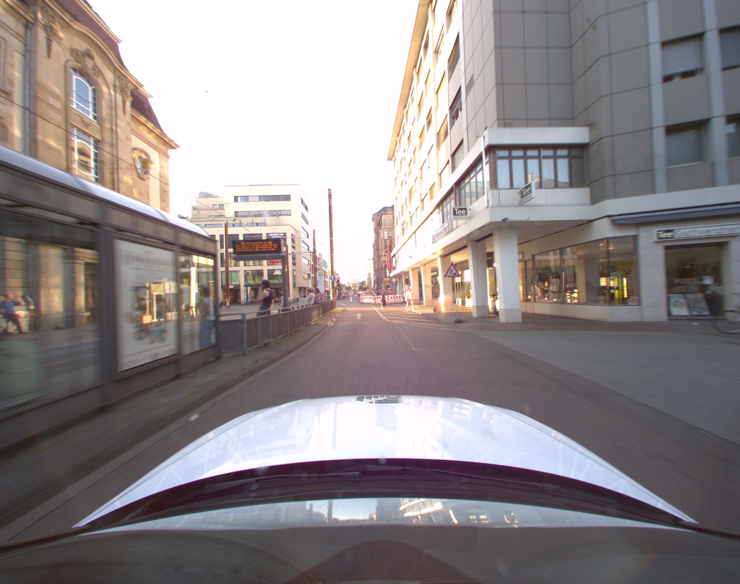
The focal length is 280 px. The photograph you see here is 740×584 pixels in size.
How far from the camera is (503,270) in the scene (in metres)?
12.3

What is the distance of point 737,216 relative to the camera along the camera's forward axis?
9663mm

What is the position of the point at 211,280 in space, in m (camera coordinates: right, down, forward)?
(-3.47, -0.21, 5.85)

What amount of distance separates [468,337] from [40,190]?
9491mm

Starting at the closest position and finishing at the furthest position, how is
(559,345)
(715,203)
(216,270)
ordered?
(216,270), (559,345), (715,203)

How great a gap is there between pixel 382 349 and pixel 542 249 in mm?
11878

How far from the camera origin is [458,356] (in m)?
6.46

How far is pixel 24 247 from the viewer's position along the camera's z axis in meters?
14.7

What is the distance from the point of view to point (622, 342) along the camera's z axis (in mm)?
7332

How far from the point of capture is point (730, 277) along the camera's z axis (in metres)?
9.77

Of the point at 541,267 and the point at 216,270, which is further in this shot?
the point at 541,267

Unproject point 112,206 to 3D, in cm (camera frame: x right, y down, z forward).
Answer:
(-333, -105, 351)

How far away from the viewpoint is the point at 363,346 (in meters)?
7.98

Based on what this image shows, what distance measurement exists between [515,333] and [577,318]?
5199 mm

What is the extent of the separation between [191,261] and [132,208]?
4.10 ft

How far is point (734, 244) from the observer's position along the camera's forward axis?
9.68m

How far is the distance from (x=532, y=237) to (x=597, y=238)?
12.6ft

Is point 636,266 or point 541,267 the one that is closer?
point 636,266

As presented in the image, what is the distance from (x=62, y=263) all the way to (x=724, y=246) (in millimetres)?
31097

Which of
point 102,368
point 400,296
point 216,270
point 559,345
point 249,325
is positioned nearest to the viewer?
point 102,368

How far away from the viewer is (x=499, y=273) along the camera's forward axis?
12452 millimetres

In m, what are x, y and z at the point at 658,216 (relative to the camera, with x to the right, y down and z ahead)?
(10.44, -2.68, 10.20)

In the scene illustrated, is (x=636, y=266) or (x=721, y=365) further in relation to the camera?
(x=636, y=266)
